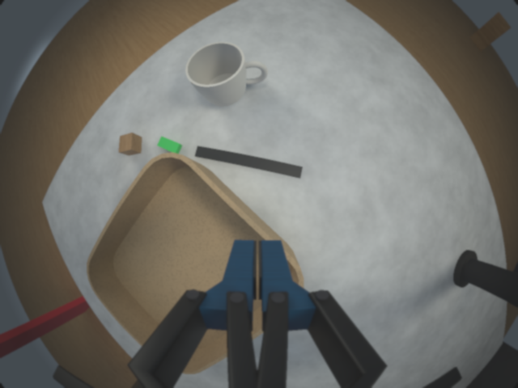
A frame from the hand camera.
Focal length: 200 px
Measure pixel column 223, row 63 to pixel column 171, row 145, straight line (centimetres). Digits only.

16.4

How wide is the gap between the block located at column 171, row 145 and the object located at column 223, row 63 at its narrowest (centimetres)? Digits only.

8.4

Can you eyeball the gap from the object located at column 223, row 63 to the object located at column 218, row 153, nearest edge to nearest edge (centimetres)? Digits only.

7.3

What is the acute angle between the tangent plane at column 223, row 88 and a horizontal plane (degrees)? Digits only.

89

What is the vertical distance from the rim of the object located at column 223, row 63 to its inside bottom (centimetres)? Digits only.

7.5

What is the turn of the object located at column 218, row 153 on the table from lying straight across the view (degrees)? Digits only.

13

